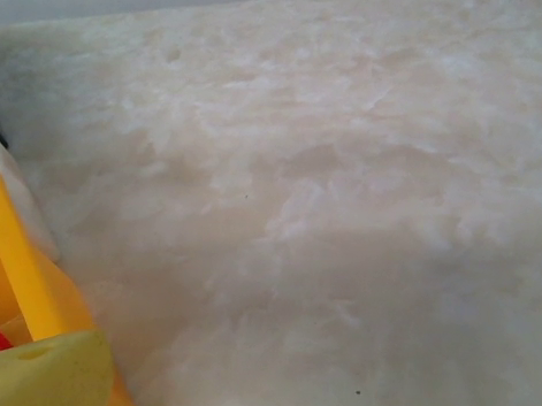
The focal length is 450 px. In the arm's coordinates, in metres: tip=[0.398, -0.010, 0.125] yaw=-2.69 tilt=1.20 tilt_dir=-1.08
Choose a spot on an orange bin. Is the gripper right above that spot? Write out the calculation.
Orange bin: pixel (9, 258)
Going straight down, the gripper lands: below the image
Error right in the image ≈ -0.118 m
Error up in the image ≈ 0.052 m
Image right, in the arm's axes = (cos(yaw), sin(yaw)) = (cos(-2.69), sin(-2.69)) = (-0.900, -0.436)
Image up, in the arm's axes = (-sin(yaw), cos(yaw)) = (0.436, -0.900)
Move = error right × image right + error up × image up = -0.118 × (-0.900, -0.436) + 0.052 × (0.436, -0.900) = (0.129, 0.005) m
Target = tip + move = (0.398, -0.010) + (0.129, 0.005) = (0.527, -0.005) m
Length of the move = √(0.129² + 0.005²) = 0.129 m
Lined up (within 0.02 m)? 0.129 ≥ 0.02, so no
